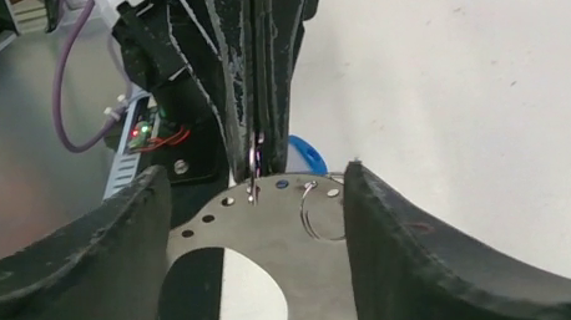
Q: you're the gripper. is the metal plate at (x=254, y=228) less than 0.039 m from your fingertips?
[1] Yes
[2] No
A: 1
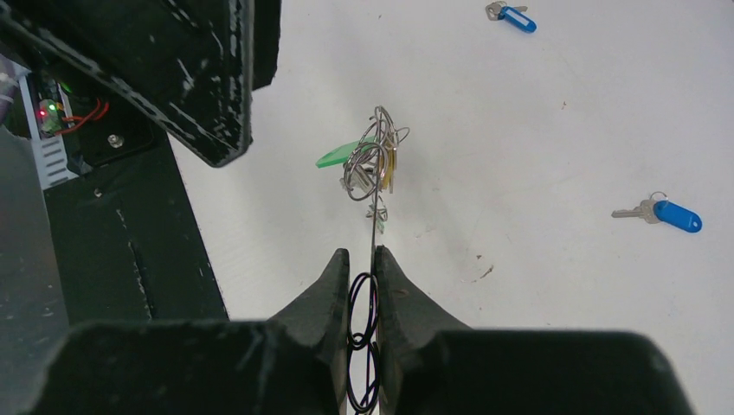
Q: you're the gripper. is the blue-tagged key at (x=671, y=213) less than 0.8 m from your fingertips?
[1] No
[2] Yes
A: 2
